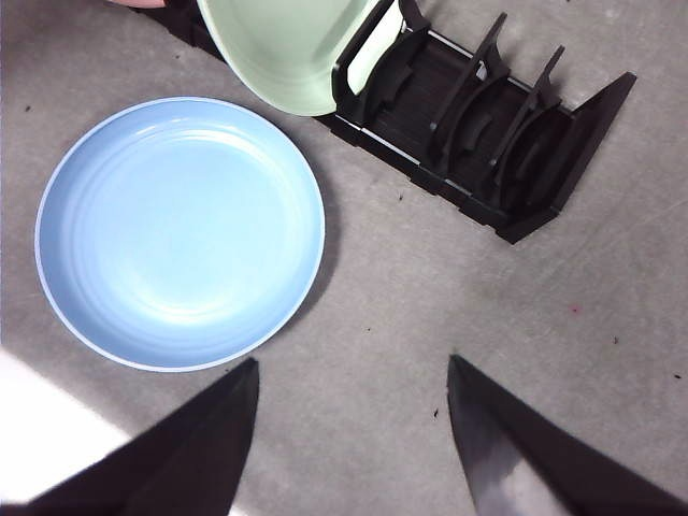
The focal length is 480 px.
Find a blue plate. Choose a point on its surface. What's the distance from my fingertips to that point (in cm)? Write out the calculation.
Where the fingertips would meet: at (356, 372), depth ≈ 12.3 cm
Blue plate: at (180, 225), depth ≈ 36.3 cm
Ahead = object depth - fingertip depth = 36.3 - 12.3 = 24.0 cm
Right of the fingertips ≈ -13.0 cm
Down from the fingertips ≈ -5.3 cm
Straight-line distance = √(ahead² + right² + down²) = √(24.0² + (-13.0)² + (-5.3)²) = 27.8 cm
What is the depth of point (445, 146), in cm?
36.5
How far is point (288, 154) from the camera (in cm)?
35.5
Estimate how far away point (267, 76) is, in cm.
32.5
